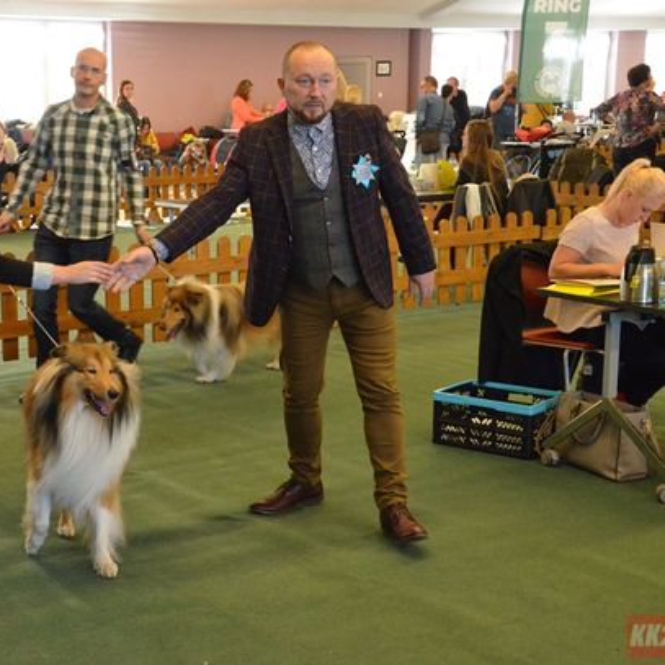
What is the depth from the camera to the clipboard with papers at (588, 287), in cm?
457.0
